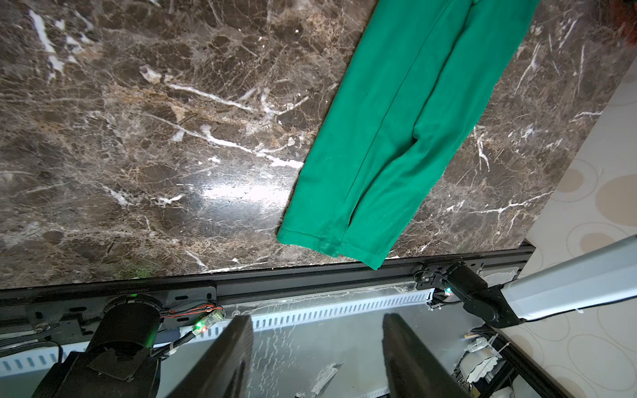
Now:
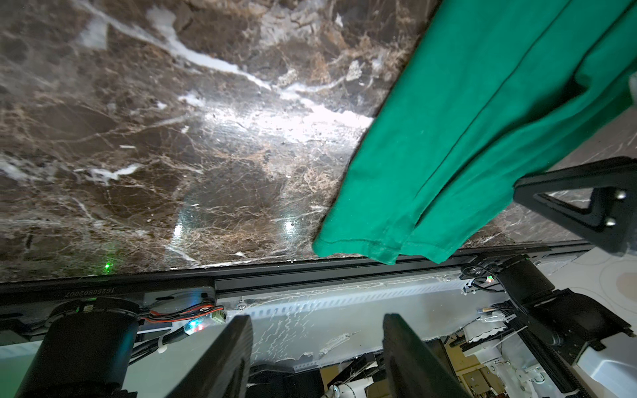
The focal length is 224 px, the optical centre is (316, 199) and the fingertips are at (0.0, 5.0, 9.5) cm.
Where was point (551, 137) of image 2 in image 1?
[418, 169]
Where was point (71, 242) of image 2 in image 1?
[133, 248]
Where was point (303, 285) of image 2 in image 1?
[283, 293]
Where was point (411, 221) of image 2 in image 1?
[345, 222]
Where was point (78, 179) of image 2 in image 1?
[151, 204]
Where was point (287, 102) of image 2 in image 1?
[260, 158]
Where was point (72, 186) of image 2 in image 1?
[146, 208]
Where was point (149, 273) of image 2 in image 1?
[173, 277]
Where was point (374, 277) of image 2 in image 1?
[341, 286]
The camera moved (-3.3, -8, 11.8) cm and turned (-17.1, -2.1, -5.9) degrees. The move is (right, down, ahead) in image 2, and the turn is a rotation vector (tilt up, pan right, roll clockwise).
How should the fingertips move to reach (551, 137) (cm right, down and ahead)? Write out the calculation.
In image 1: (418, 169)
Lens distortion: small
Without the rotation = (418, 169) rotated by (17.1, 2.1, 5.9) degrees = (444, 107)
Disparity in x = 444 - 551 = -107 px
Pixels from centre = 444 - 316 = 128 px
Depth = (focal length * move right - pixels from centre * move ahead) / disparity = (224 * (-3.3) - 128 * 11.8) / (-107) = (-739.2 - 1510.4) / (-107) = -2249.6 / (-107) = 21.0 cm
Right of the camera: about 22.2 cm
Down from the camera: about -5.5 cm
From the fingertips = (right, down, depth) - fingertips = (22.2, -5.5, 21.0) - (0.0, 5.0, 9.5) = (22.2, -10.5, 11.5) cm
Is that point where the fingertips would close? no
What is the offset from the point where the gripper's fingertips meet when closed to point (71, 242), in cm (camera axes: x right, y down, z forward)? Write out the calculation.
In image 1: (133, 248)
Lens distortion: small
Without the rotation = (133, 248) rotated by (17.1, 2.1, 5.9) degrees = (147, 162)
Disparity in y = 162 - 242 = -80 px
Pixels from centre = 162 - 199 = -37 px
Depth = (focal length * move down - pixels from centre * move ahead) / disparity = (224 * (-8) - (-37) * 11.8) / (-80) = (-1792 - (-436.6)) / (-80) = -1355.4 / (-80) = 16.9 cm
Right of the camera: about -18.6 cm
Down from the camera: about 3.1 cm
From the fingertips = (right, down, depth) - fingertips = (-18.6, 3.1, 16.9) - (0.0, 5.0, 9.5) = (-18.6, -1.9, 7.4) cm
Is that point where the fingertips would close? no
